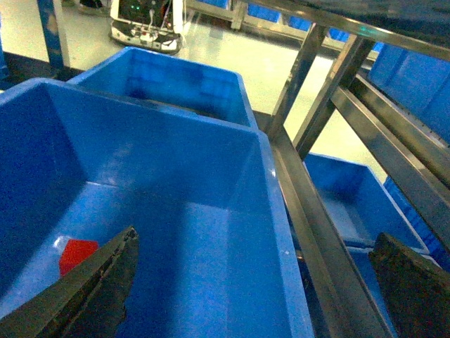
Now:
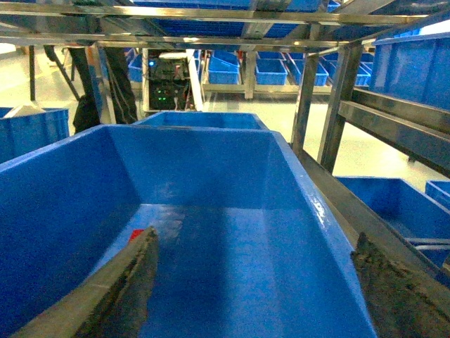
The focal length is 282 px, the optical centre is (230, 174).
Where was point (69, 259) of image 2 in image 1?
out of view
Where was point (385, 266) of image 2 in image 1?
on the gripper
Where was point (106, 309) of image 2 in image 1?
on the gripper
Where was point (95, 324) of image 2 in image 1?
on the gripper
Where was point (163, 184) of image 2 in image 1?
[116, 164]
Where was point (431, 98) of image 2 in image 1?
[432, 115]
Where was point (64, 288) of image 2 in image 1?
out of view
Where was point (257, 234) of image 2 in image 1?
[217, 248]
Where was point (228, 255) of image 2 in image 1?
[180, 276]
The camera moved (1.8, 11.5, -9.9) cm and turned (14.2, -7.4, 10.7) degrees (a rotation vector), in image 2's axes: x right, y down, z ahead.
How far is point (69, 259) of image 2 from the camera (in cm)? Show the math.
Match in image 1: out of view, so can't triangulate
Estimated depth ≈ 42.5 cm
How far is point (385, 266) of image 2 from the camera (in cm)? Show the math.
Match in image 1: it moves with the camera, so can't triangulate
Estimated depth ≈ 8.0 cm
